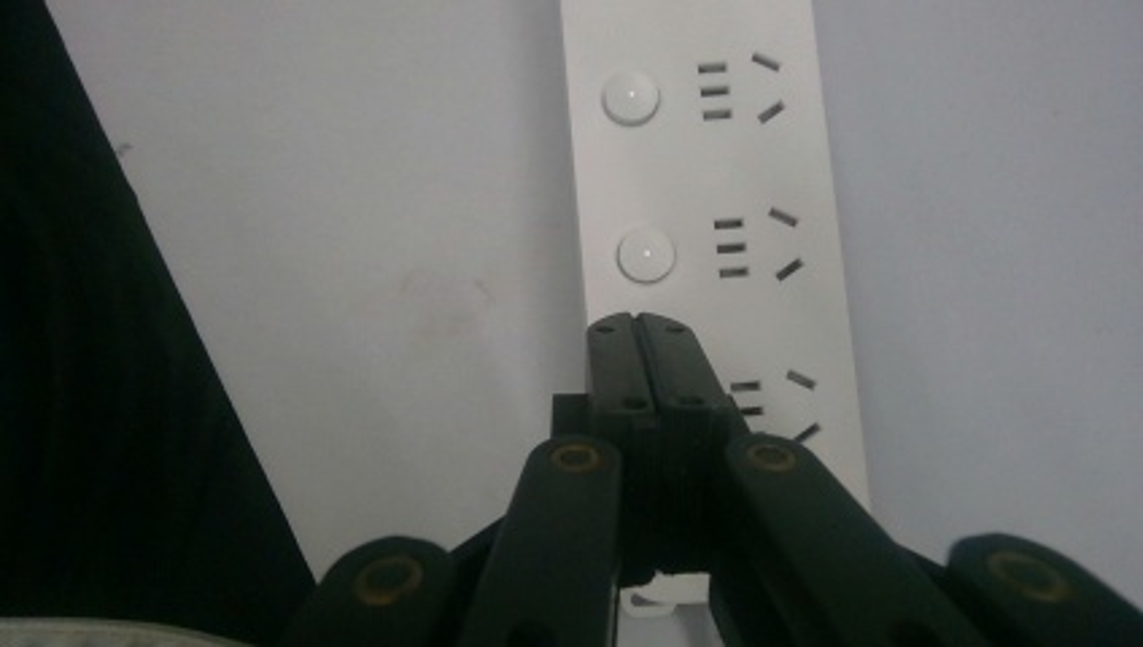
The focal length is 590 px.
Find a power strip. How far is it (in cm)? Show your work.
Position in the image: (699, 144)
Endpoints: (584, 267), (836, 238)
Span in pixels = sqrt((836 - 584)**2 + (267 - 238)**2) = 254 px
Real span ~ 6.5 cm
Depth = focal length * real span / span in pixels = 590 * 6.5 / 254 = 15.1 cm
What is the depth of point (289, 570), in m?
0.176
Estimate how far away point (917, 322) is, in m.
0.182
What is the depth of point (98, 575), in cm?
21.3
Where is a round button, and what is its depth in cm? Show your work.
Position in the image: (629, 90)
Endpoints: (605, 99), (659, 99)
Span in pixels = 659 - 605 = 54 px
Real span ~ 1.4 cm
Depth = focal length * real span / span in pixels = 590 * 1.4 / 54 = 15.3 cm
